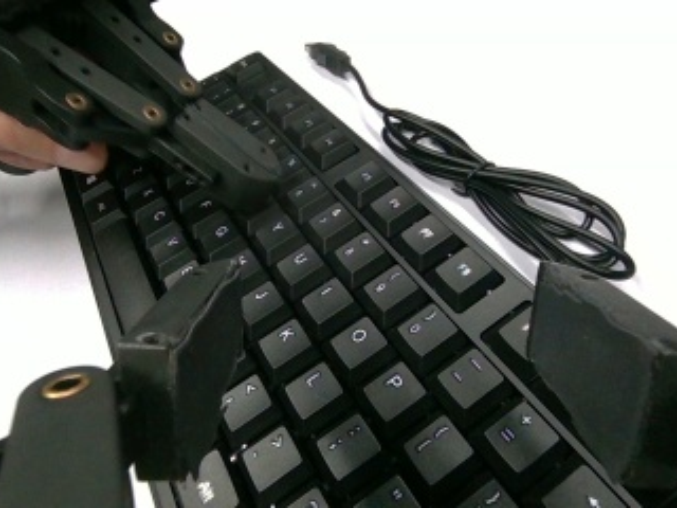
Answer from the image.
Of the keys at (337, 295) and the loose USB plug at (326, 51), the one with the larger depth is the loose USB plug.
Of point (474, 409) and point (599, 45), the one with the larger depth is point (599, 45).
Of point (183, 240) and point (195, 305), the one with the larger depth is point (183, 240).
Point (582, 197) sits 0.168 m from the camera.
